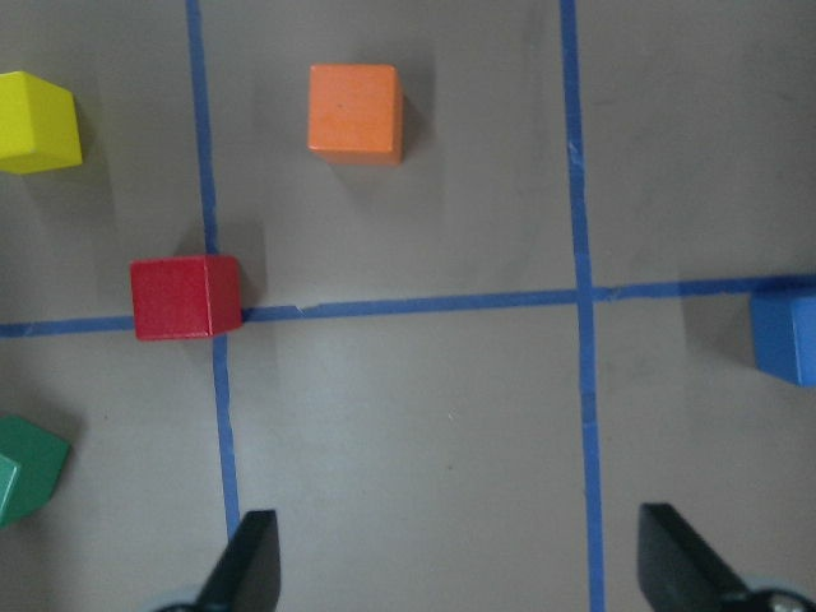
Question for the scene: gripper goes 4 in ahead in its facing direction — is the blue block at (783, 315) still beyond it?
yes
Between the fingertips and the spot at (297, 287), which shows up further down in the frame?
the fingertips
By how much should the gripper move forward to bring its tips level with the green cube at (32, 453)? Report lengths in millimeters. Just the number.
225
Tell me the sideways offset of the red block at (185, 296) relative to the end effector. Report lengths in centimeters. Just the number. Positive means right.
-14.7
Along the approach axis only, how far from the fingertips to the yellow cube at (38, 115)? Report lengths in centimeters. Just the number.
21.6
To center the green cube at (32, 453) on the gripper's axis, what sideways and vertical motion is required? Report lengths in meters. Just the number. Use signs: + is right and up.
-0.263, -0.060
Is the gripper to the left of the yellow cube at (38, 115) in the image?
no
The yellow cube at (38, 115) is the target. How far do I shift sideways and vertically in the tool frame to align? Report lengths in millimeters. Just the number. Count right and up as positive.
-241, 156
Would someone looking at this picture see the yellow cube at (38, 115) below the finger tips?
no
